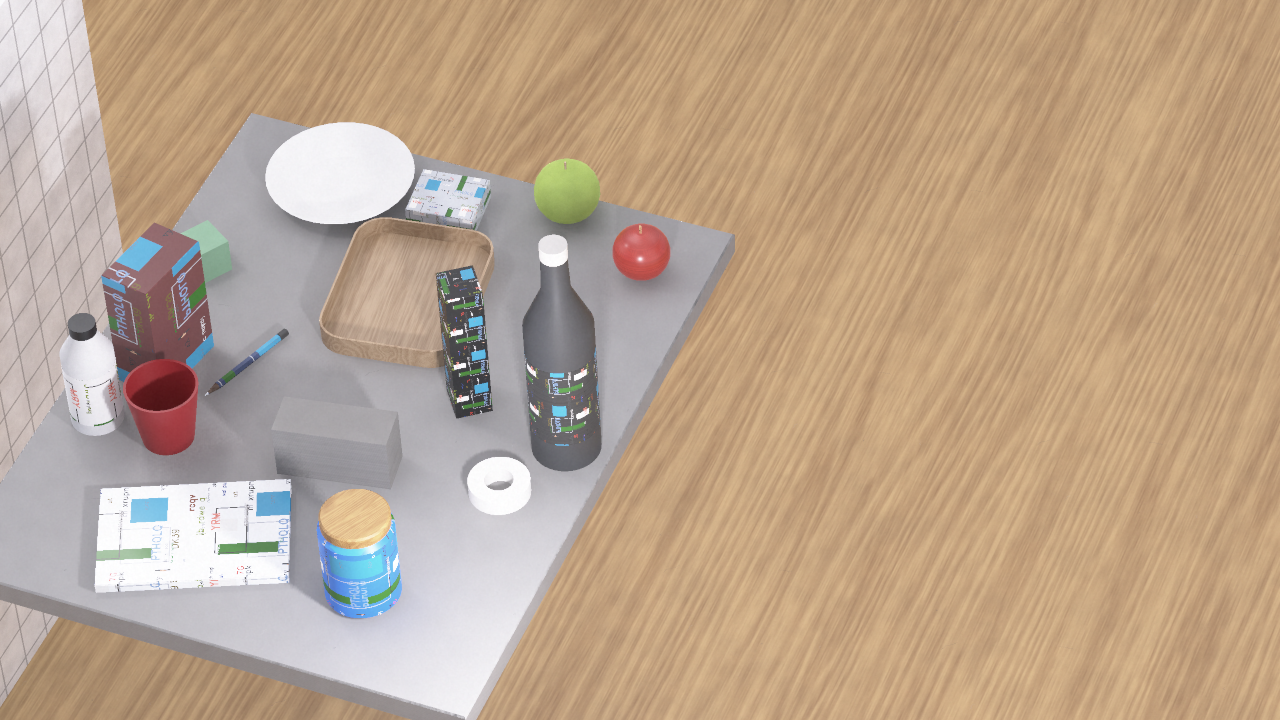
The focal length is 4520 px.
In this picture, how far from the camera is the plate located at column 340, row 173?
Approx. 5.19 m
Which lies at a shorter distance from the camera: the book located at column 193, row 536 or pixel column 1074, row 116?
The book located at column 193, row 536
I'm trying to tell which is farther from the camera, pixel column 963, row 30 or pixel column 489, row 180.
Pixel column 963, row 30
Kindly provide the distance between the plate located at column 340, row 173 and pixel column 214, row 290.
Approx. 0.23 m
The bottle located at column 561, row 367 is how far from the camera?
Approx. 4.74 m
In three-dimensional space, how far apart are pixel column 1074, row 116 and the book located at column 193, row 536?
Approx. 1.88 m
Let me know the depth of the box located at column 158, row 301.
Approx. 4.86 m
